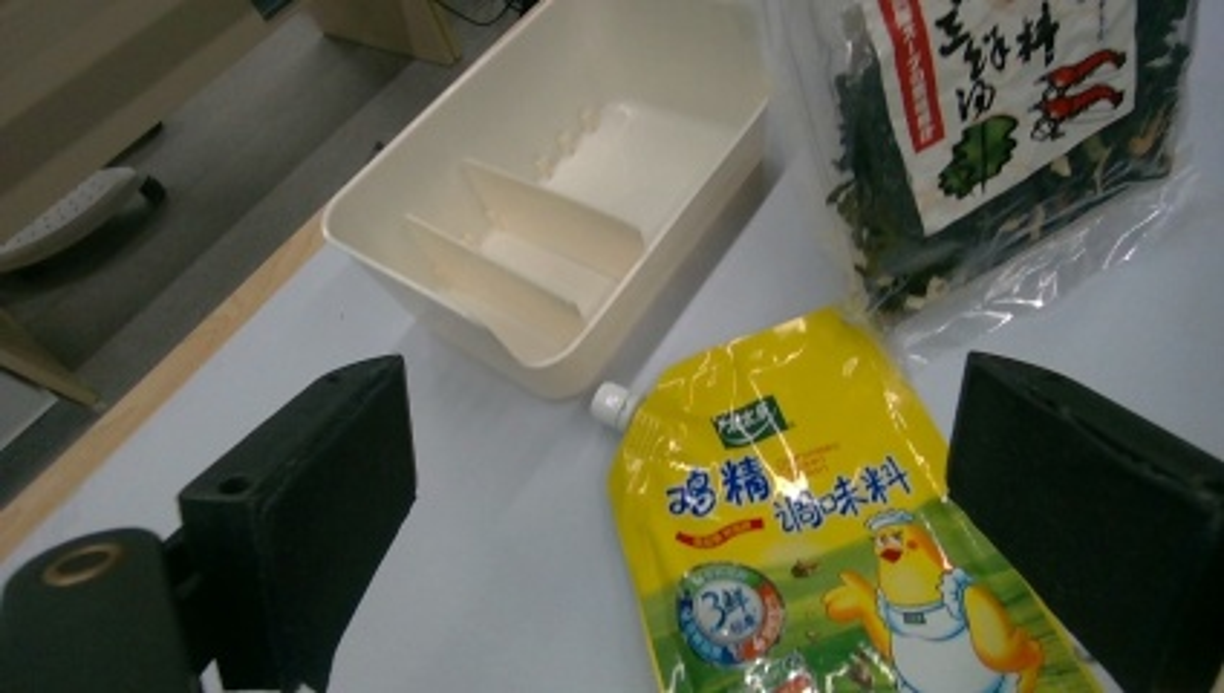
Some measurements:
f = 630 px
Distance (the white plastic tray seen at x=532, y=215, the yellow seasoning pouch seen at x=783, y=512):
20.9 cm
